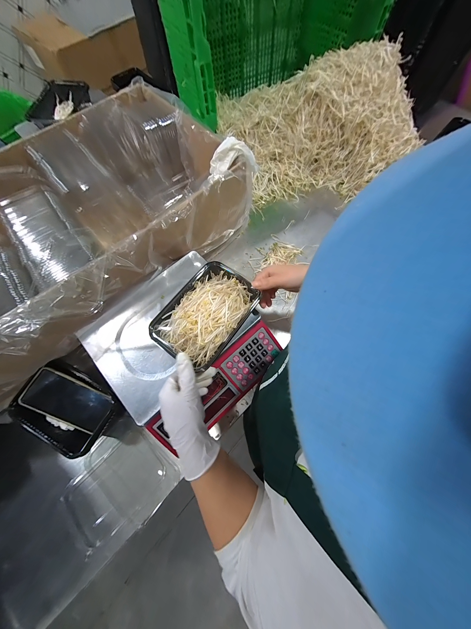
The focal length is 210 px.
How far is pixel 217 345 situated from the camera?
33.3cm

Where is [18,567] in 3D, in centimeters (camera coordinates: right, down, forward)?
(-42.0, 48.8, 40.1)

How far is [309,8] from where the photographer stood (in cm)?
68.2

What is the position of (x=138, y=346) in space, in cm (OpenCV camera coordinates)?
(-18.4, 6.1, 39.3)

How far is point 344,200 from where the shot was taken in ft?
2.12

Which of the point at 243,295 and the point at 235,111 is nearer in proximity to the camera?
the point at 243,295

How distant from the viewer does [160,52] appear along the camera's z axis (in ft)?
2.24

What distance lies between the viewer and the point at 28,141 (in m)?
0.47

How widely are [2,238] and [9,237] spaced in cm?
1.2

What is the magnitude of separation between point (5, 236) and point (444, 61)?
1.33m

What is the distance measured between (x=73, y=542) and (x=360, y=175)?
1.09 metres

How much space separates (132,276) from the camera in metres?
0.38

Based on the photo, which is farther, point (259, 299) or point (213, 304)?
point (259, 299)

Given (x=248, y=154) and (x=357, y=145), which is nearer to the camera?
(x=248, y=154)

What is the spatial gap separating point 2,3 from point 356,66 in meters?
1.88

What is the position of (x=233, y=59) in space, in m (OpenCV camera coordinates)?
(-0.005, -0.889, 0.724)

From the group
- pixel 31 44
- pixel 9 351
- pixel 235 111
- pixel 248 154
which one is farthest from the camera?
pixel 31 44

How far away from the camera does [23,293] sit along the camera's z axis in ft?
1.14

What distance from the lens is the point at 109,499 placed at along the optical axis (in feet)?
1.31

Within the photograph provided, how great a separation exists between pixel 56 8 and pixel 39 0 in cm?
7.9

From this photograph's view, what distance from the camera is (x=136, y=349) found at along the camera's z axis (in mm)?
391

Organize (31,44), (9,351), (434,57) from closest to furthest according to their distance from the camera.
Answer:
(9,351) < (434,57) < (31,44)

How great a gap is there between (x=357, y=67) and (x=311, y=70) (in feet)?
0.37
